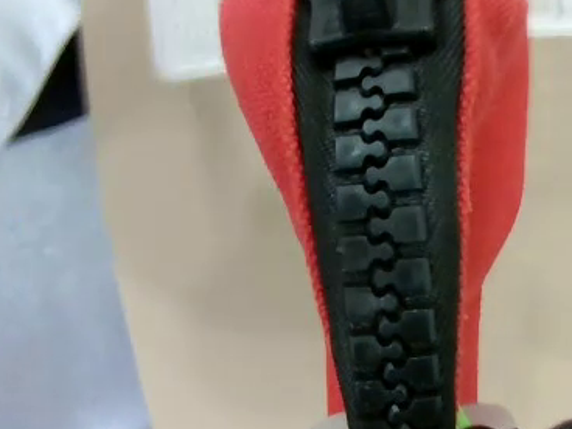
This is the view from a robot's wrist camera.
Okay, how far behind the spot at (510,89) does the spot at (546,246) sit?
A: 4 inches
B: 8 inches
B: 8 inches
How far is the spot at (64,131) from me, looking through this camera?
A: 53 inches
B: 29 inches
A: 53 inches
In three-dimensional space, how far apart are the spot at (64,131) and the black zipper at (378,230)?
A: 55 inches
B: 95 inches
A: 55 inches
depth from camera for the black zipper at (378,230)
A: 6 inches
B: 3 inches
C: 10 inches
B: 3 inches
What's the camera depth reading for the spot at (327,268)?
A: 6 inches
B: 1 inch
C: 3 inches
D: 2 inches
C: 3 inches
